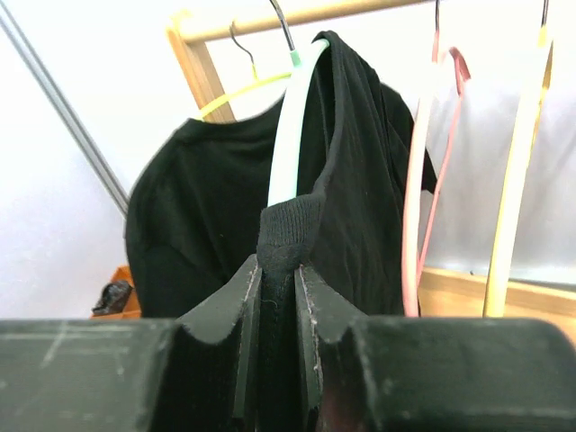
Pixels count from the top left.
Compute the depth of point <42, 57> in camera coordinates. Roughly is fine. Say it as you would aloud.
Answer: seventy-eight centimetres
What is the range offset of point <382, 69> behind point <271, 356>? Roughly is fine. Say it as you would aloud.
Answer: forty-four centimetres
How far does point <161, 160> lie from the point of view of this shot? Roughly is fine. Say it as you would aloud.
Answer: forty centimetres
